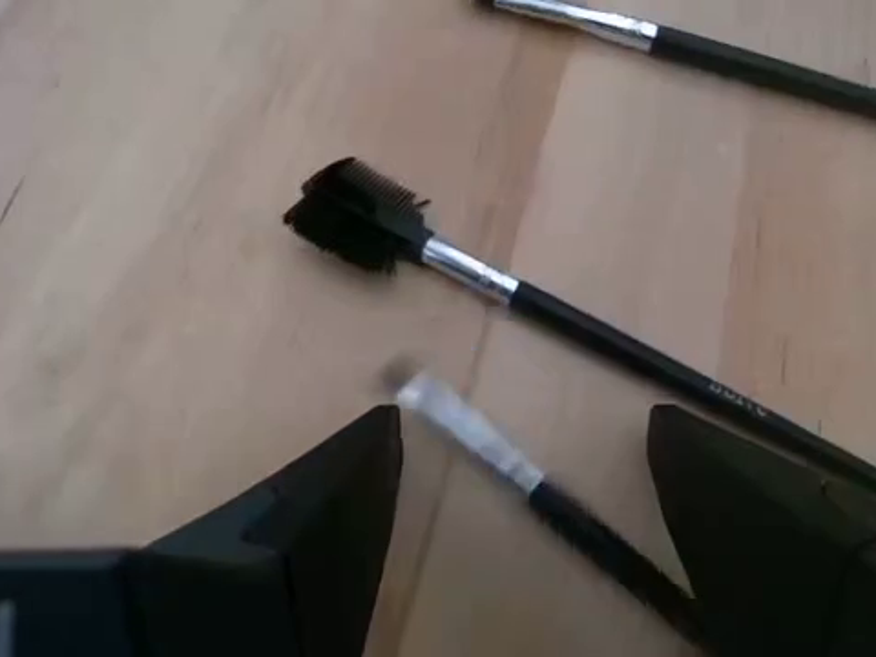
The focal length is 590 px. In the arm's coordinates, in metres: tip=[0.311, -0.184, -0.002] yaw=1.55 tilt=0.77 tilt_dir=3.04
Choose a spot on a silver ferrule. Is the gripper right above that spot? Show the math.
Silver ferrule: at (469, 435)
Where the gripper would land: (522, 448)
Offset right in the picture ≈ -0.010 m
Offset up in the picture ≈ 0.003 m
Picture right, in the arm's axes = (cos(yaw), sin(yaw)) = (cos(1.55), sin(1.55)) = (0.021, 1.000)
Picture up, in the arm's axes = (-sin(yaw), cos(yaw)) = (-1.000, 0.021)
Move = offset right × picture right + offset up × picture up = -0.010 × (0.021, 1.000) + 0.003 × (-1.000, 0.021) = (-0.003, -0.010) m
Target = tip + move = (0.311, -0.184) + (-0.003, -0.010) = (0.308, -0.194) m
Length of the move = √((-0.003)² + (-0.010)²) = 0.010 m
Lined up (within 0.02 m)? 0.010 < 0.02, so yes
